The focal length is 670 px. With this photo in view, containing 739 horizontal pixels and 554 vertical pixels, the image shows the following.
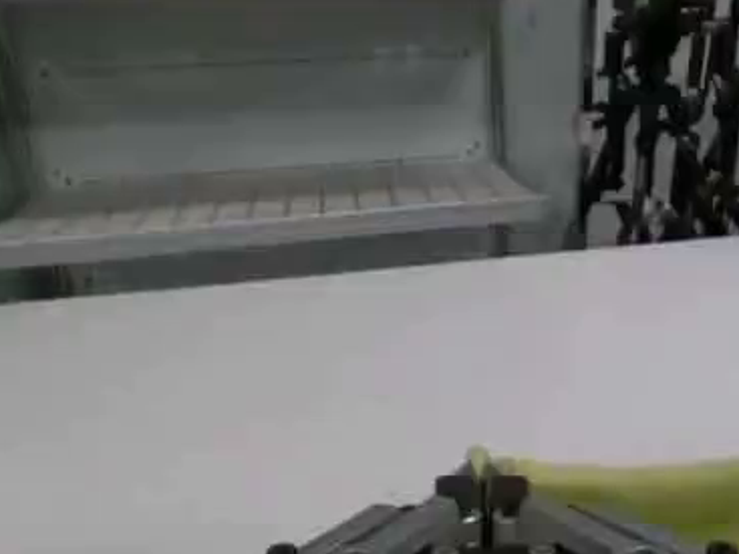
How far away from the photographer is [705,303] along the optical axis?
0.49 m

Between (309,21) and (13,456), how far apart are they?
42.91 inches

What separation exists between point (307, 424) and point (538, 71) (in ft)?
2.81

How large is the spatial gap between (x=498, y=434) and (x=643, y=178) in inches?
37.28

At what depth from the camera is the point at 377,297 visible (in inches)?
21.76

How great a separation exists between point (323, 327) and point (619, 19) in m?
1.04

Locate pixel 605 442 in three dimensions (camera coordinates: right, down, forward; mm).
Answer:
(124, 87, 334)

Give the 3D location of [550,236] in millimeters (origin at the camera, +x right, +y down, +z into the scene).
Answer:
(297, -65, 1069)

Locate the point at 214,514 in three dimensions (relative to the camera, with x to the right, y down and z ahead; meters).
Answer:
(-0.071, 0.111, 0.310)

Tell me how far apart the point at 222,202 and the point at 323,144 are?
0.30 metres

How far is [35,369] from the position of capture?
1.555 feet

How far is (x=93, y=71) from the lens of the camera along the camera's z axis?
129.8cm

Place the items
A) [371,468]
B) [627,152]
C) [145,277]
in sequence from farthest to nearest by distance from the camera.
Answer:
[145,277] → [627,152] → [371,468]

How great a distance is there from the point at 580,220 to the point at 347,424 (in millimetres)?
701

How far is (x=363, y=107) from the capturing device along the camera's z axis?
135.2cm

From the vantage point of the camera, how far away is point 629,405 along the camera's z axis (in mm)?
365

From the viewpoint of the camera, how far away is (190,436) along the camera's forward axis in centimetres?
37.7

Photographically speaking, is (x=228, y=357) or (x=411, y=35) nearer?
(x=228, y=357)

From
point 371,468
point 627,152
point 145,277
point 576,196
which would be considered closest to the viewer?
point 371,468

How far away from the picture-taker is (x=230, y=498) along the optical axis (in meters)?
0.32

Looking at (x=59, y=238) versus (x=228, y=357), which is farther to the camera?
(x=59, y=238)

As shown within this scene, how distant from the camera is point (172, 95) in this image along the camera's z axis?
132.0 cm

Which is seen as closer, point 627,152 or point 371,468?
point 371,468
